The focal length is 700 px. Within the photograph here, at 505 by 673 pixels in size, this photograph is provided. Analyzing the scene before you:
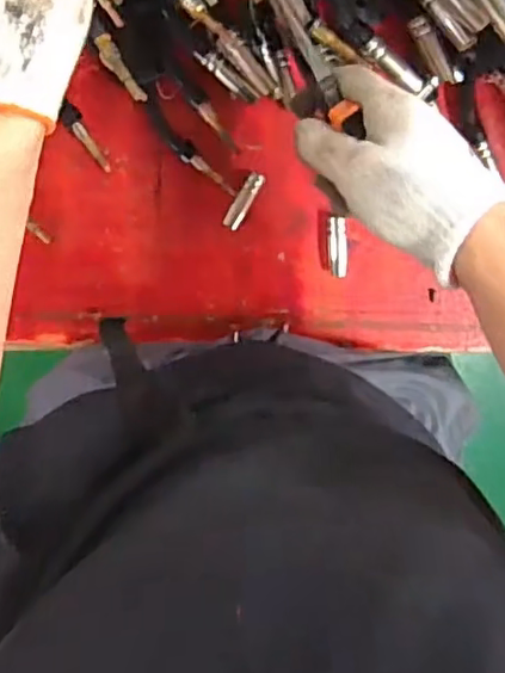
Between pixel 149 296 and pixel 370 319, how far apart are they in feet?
0.658

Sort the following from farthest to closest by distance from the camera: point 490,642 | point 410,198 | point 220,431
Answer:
point 220,431 > point 410,198 > point 490,642

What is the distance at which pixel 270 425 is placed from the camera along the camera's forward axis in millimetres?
421

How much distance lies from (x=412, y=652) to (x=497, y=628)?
46 mm

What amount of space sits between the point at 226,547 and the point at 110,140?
37.0cm

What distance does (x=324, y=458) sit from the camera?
1.277 ft

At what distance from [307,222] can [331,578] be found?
36.0 centimetres

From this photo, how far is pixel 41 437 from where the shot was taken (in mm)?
512

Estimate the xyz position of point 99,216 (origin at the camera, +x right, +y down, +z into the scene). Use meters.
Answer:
(-0.132, -0.105, 0.592)

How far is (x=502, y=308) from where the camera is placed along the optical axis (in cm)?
36.5

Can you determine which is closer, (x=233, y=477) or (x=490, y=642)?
(x=490, y=642)

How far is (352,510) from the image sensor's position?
0.351m

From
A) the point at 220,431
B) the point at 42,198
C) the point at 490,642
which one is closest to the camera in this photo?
the point at 490,642

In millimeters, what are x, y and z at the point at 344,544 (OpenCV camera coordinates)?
(40, 87, 329)

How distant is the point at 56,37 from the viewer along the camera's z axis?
0.305m

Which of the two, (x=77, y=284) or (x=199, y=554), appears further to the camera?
(x=77, y=284)

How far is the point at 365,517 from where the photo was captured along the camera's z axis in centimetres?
34.7

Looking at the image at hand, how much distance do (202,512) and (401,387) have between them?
31.5 cm

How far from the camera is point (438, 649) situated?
0.960 feet

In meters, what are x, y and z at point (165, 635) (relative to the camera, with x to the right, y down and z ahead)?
(-0.033, 0.107, 0.286)

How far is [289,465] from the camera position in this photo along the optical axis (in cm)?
38.3

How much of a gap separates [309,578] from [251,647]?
1.54 inches
